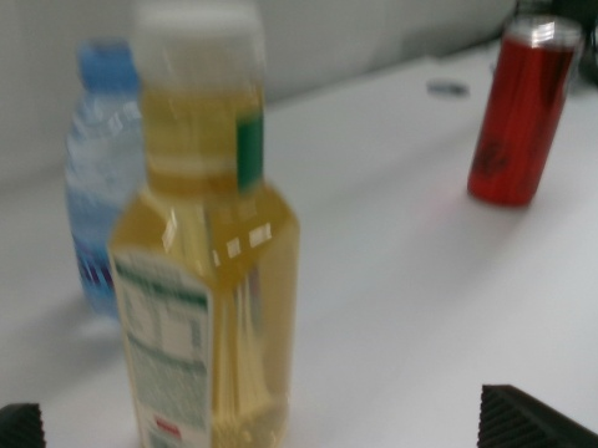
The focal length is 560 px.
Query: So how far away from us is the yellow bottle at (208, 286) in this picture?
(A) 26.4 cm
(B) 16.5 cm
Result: (B)
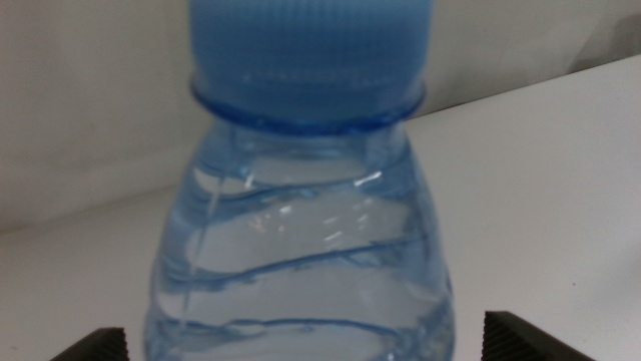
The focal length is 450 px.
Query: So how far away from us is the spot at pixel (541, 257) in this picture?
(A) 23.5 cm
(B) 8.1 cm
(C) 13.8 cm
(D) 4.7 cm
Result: (A)
